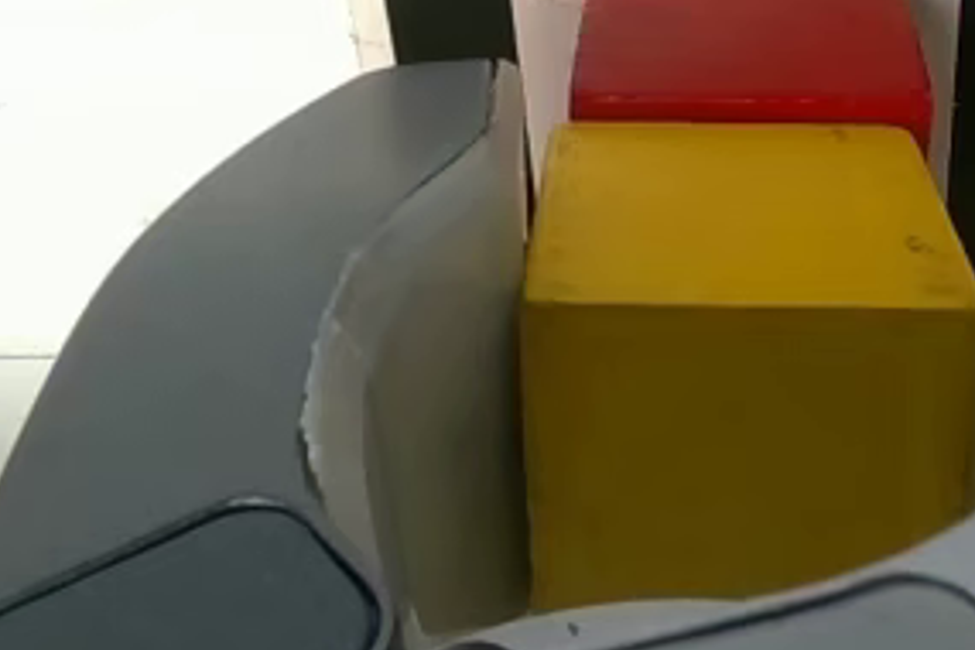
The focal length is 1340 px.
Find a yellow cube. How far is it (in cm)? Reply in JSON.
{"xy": [740, 357], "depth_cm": 11.5}
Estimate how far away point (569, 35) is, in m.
0.19
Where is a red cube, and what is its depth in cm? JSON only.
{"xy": [747, 32], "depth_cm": 16.0}
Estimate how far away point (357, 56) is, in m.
0.20
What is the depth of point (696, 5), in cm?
16.7
